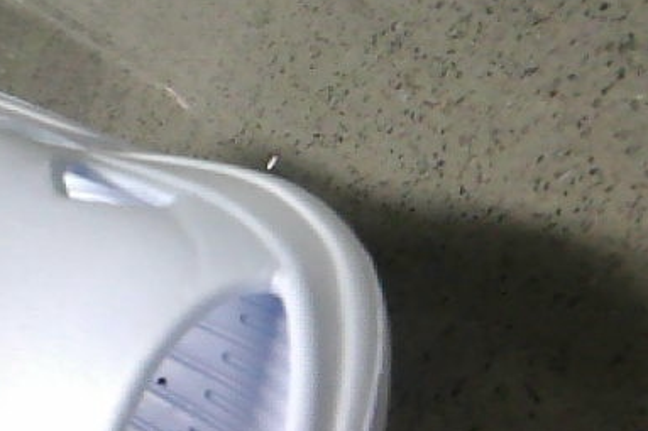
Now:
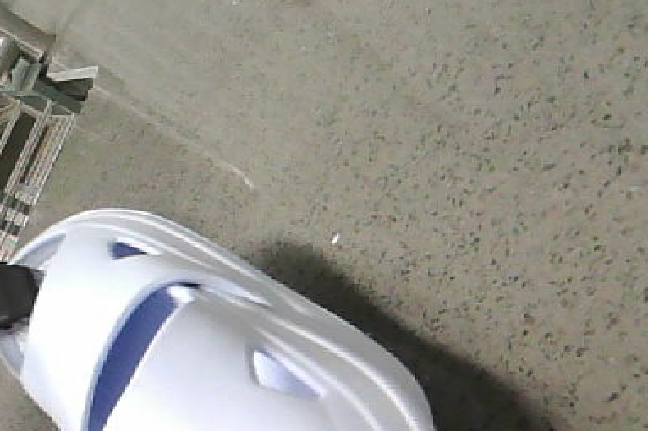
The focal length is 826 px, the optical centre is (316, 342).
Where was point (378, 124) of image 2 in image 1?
[320, 23]
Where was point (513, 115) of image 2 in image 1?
[484, 8]
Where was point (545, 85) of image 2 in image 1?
out of view
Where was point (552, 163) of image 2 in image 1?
[534, 66]
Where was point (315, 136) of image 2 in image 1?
[246, 39]
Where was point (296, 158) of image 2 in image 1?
[225, 66]
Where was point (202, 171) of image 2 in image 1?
[118, 84]
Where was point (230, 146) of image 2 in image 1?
[150, 53]
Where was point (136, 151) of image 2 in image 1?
[45, 62]
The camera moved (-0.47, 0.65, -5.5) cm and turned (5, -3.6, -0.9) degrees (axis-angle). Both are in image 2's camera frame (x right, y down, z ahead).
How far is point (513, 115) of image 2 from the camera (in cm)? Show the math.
In image 1: (484, 8)
Lens distortion: small
Without the rotation = (484, 8) rotated by (-5, 3.6, 0.9) degrees = (537, 88)
Disparity in y = 88 − 115 = -27 px
Pixels from centre = 88 − 342 = -254 px
Depth = (focal length × move down − pixels from centre × move ahead) / disparity = (826 × 0.65 − (-254) × (-5.5)) / (-27) = (536.9 − 1397) / (-27) = -860.1 / (-27) = 31.9 cm
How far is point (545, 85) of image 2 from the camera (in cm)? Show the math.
In image 1: out of view, so can't triangulate
Estimated depth ≈ 32.0 cm
